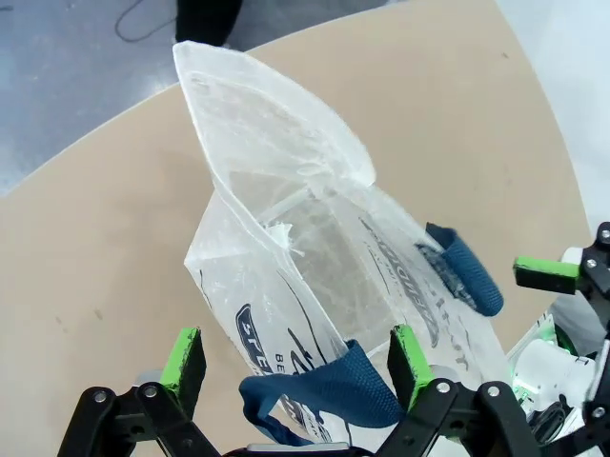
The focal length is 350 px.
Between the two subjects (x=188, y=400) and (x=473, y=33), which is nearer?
(x=188, y=400)

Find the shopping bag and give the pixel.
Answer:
[286,238]

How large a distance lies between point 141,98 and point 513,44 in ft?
4.116

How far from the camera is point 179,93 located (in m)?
0.367

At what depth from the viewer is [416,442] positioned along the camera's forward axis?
0.072m

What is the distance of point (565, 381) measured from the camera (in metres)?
0.542

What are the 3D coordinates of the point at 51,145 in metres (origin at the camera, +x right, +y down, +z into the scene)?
(-1.016, -0.354, 1.093)

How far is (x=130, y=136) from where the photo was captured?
13.92 inches

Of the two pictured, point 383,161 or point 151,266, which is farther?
point 383,161

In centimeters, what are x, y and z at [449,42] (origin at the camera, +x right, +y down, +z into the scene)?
(23.3, -30.8, 46.3)

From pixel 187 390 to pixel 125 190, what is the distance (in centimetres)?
31.4

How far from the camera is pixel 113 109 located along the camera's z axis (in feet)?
3.802

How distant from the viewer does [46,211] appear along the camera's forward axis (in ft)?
1.076

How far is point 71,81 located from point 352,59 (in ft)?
4.257

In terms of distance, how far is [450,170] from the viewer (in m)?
0.460

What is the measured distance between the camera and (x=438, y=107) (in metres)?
0.456

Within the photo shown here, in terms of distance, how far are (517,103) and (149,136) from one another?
58.6 cm

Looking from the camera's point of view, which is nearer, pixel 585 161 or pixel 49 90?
pixel 585 161
